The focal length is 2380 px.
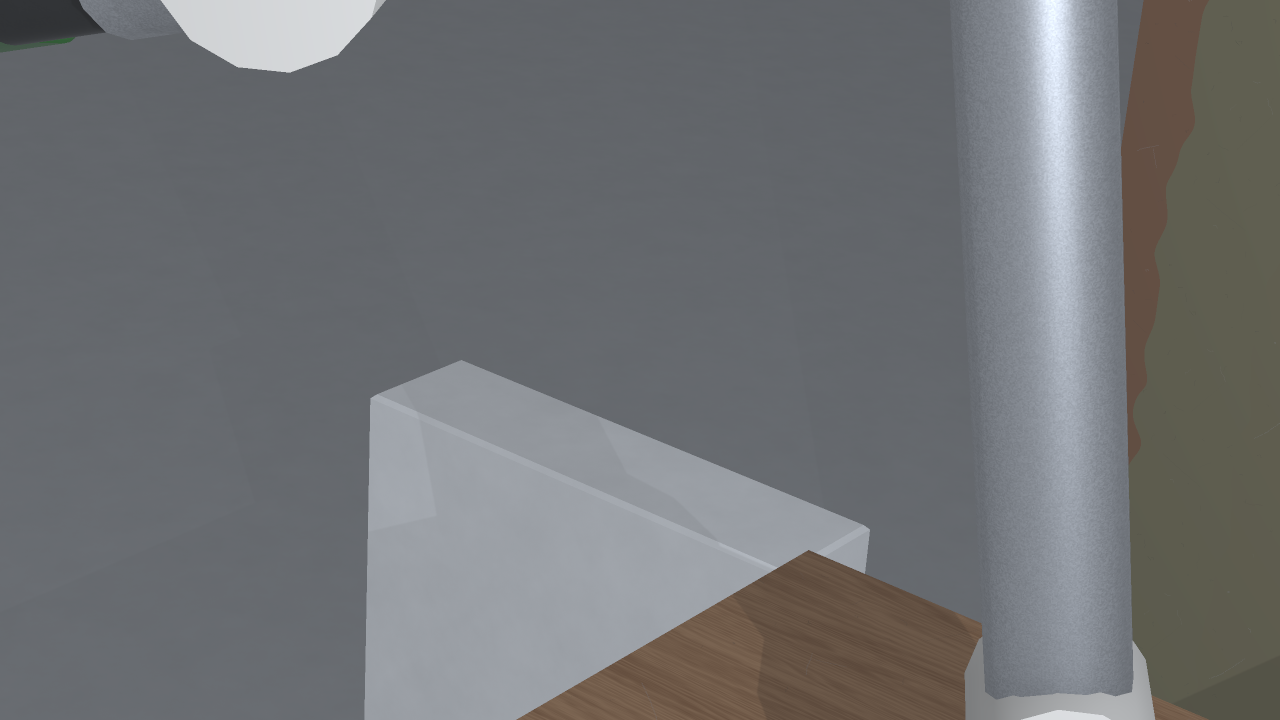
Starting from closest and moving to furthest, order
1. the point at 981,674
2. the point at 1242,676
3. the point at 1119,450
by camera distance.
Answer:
the point at 1119,450 < the point at 981,674 < the point at 1242,676

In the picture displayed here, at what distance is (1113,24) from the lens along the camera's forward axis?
0.783 m

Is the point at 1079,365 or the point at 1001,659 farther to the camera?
the point at 1001,659

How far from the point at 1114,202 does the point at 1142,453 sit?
2.276 ft

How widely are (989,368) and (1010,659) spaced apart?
0.115 m

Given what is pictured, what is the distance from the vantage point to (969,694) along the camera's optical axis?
92.0cm

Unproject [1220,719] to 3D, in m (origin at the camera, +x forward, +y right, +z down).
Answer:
(1.492, 0.364, 0.225)

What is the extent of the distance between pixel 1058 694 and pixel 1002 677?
0.023 m

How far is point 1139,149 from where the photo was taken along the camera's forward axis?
55.72 inches

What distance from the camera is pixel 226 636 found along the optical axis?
2563mm

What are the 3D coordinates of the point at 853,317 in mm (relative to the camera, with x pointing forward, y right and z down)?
(3493, 313, -62)

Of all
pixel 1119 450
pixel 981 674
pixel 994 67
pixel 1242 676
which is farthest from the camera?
pixel 1242 676

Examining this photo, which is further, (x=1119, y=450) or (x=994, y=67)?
(x=1119, y=450)

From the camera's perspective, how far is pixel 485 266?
3586 millimetres

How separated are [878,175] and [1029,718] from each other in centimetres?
326.5

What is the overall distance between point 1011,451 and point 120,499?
2.139 m

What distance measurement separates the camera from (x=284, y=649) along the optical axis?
2.546 m

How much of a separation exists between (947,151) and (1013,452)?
11.281 feet

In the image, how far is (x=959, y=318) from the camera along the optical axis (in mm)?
3515

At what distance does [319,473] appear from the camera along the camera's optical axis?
2927mm

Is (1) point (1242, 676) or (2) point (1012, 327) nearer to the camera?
(2) point (1012, 327)

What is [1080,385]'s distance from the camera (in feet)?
2.689

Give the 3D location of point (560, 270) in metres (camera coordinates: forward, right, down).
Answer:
(3.590, -0.120, -0.135)
